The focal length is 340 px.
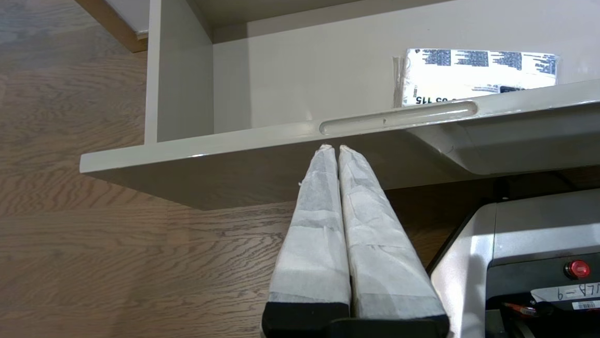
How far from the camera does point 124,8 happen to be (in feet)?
3.18

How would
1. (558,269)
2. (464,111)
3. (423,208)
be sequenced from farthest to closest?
(423,208)
(558,269)
(464,111)

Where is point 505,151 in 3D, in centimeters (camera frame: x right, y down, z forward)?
(21.0, -1.8, 33.8)

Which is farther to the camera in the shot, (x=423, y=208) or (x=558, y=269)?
(x=423, y=208)

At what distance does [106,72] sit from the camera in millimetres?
1117

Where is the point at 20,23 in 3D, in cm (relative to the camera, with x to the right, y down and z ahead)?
(-103.8, -54.0, 126.3)

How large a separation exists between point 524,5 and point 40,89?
54.48 inches

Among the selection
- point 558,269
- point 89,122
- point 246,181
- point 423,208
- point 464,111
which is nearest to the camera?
point 464,111

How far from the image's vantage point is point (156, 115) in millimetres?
456

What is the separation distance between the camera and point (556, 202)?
22.17 inches

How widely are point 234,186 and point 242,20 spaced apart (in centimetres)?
30.1

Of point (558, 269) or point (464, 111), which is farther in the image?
point (558, 269)

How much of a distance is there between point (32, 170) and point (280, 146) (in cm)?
114.1

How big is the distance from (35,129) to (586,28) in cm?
142.8

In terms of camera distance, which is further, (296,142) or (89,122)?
(89,122)

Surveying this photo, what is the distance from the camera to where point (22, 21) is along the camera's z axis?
4.152 ft

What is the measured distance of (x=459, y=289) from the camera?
0.56 metres

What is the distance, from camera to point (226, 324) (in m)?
0.84

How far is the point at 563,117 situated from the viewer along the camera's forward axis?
0.906ft

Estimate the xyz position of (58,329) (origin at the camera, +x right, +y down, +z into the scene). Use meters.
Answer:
(-0.682, 0.455, 0.941)

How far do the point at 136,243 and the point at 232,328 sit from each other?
36.0cm

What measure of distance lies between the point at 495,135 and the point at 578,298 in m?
0.42

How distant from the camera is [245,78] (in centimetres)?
53.8
